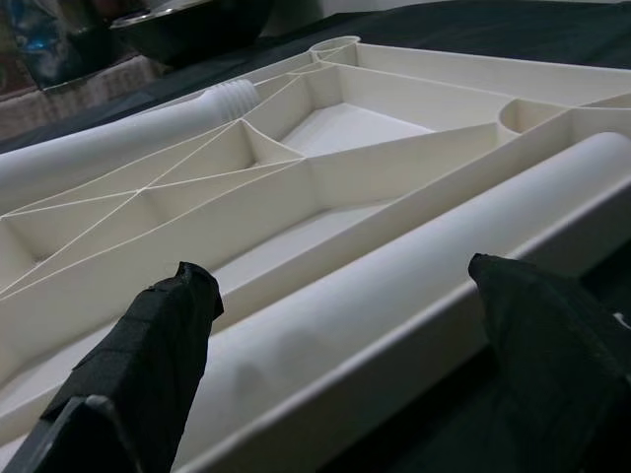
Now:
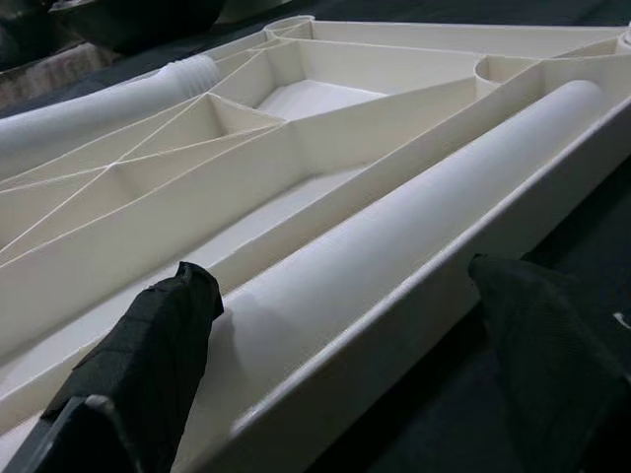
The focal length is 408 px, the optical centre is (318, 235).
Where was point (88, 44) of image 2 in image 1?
[142, 57]
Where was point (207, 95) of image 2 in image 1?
[240, 121]
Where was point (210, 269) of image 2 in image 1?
hidden
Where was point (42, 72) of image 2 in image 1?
[101, 82]
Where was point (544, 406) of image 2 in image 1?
on the gripper
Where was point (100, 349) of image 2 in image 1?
on the gripper
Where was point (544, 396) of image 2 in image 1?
on the gripper
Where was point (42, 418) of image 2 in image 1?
on the gripper
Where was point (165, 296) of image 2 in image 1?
on the gripper
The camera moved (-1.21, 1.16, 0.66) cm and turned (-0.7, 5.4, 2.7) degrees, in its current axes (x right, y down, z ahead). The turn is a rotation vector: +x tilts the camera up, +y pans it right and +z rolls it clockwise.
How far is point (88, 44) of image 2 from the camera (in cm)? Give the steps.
Same point in image 1: (142, 57)
Lens distortion: small
Corrected for the turn = (142, 57) rotated by (0.7, -5.4, -2.7) degrees = (84, 52)
Shift in y = 52 - 44 = 8 px, too small to triangulate
Depth by eye ~ 84.1 cm
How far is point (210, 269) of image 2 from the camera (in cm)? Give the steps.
Same point in image 1: hidden, so can't triangulate
Depth by eye ~ 12.2 cm
